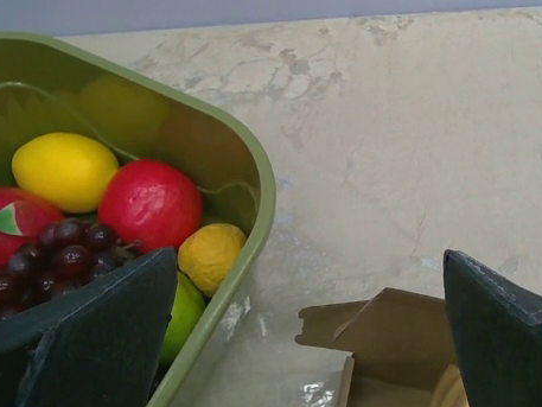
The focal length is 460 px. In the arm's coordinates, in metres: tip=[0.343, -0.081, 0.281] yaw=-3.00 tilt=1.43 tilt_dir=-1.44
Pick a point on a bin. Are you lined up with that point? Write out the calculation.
Bin: at (257, 163)
Where the gripper would land if lowered straight down: (299, 397)
Gap right in the image ≈ -0.031 m
Gap up in the image ≈ 0.104 m
Image right, in the arm's axes = (cos(yaw), sin(yaw)) = (cos(-3.00), sin(-3.00)) = (-0.990, -0.141)
Image up, in the arm's axes = (-sin(yaw), cos(yaw)) = (0.141, -0.990)
Move = gap right × image right + gap up × image up = -0.031 × (-0.990, -0.141) + 0.104 × (0.141, -0.990) = (0.045, -0.099) m
New position = tip + move = (0.343, -0.081) + (0.045, -0.099) = (0.388, -0.180) m
Length of the move = √(0.045² + (-0.099)²) = 0.109 m
Lined up (within 0.02 m)? 0.109 ≥ 0.02, so no
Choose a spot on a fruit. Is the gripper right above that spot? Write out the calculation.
Fruit: at (148, 204)
Where the gripper would land if lowered straight down: (299, 397)
Gap right in the image ≈ -0.115 m
Gap up in the image ≈ 0.113 m
Image right, in the arm's axes = (cos(yaw), sin(yaw)) = (cos(-3.00), sin(-3.00)) = (-0.990, -0.141)
Image up, in the arm's axes = (-sin(yaw), cos(yaw)) = (0.141, -0.990)
Move = gap right × image right + gap up × image up = -0.115 × (-0.990, -0.141) + 0.113 × (0.141, -0.990) = (0.130, -0.096) m
New position = tip + move = (0.343, -0.081) + (0.130, -0.096) = (0.473, -0.177) m
Length of the move = √(0.130² + (-0.096)²) = 0.162 m
Lined up (within 0.02 m)? 0.162 ≥ 0.02, so no
